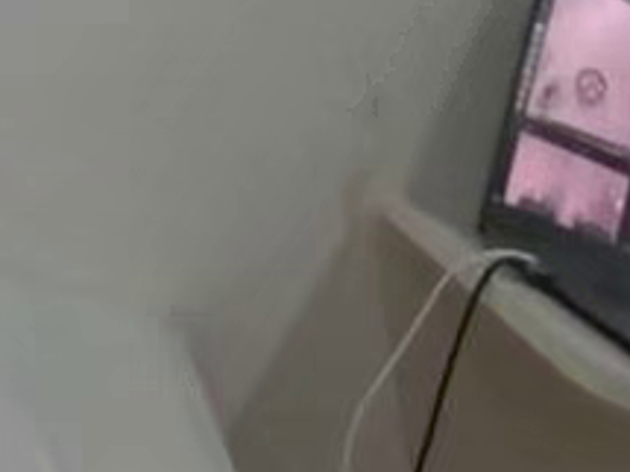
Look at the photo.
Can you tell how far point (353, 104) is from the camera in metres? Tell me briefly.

Looks like 0.779 m.

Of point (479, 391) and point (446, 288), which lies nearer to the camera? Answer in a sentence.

Point (446, 288) is closer to the camera.

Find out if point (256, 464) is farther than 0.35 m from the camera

Yes

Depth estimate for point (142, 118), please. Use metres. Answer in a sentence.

It's 0.731 m away.

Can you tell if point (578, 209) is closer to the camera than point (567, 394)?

Yes

